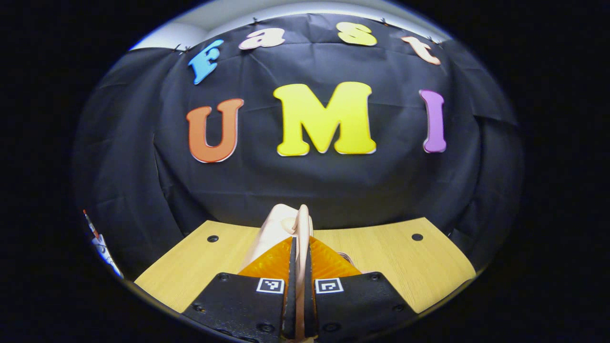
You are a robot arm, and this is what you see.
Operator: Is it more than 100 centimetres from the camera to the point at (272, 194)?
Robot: no
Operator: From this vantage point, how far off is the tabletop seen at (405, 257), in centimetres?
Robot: around 33.1 centimetres
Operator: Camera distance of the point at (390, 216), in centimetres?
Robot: around 52.1 centimetres
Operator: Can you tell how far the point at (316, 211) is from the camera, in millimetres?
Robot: around 540 millimetres
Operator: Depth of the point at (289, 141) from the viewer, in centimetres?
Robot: around 48.0 centimetres
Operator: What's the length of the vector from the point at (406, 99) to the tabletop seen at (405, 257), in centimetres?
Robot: around 62.1 centimetres
